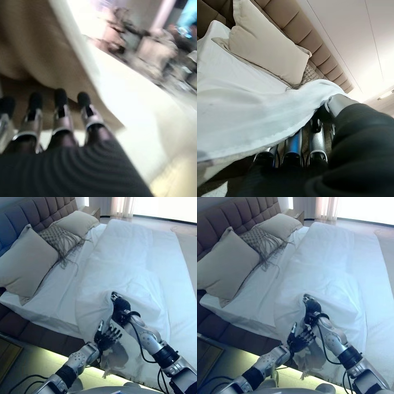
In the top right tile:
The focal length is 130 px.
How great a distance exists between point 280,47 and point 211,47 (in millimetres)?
387

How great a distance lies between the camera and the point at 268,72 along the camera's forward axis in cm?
81.3

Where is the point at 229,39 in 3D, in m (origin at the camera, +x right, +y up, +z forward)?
(-0.356, 0.322, 0.714)

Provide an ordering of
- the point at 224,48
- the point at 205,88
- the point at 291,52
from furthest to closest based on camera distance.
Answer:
the point at 291,52 → the point at 224,48 → the point at 205,88

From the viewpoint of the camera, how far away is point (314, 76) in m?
1.195

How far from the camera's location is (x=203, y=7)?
0.717 meters

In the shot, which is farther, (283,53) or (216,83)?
(283,53)

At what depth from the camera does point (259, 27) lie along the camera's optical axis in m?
0.756

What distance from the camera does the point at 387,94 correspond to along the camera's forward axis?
239.6 centimetres

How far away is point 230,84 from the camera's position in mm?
550

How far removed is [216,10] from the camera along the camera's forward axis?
74.8 centimetres

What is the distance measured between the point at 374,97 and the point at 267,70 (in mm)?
2528

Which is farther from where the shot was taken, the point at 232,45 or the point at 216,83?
the point at 232,45

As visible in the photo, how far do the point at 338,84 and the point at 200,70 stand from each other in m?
1.493

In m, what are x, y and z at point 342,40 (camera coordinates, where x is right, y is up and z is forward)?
(0.491, 0.604, 1.288)

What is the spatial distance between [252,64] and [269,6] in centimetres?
40.7

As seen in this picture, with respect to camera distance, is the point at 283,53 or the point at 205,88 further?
the point at 283,53

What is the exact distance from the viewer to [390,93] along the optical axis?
93.68 inches

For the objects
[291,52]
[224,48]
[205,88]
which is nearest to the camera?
[205,88]

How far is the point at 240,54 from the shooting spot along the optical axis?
2.259 feet

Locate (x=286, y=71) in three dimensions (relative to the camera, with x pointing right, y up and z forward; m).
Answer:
(-0.063, 0.192, 0.898)

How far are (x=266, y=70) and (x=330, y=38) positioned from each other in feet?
2.647

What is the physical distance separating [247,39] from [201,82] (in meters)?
0.369
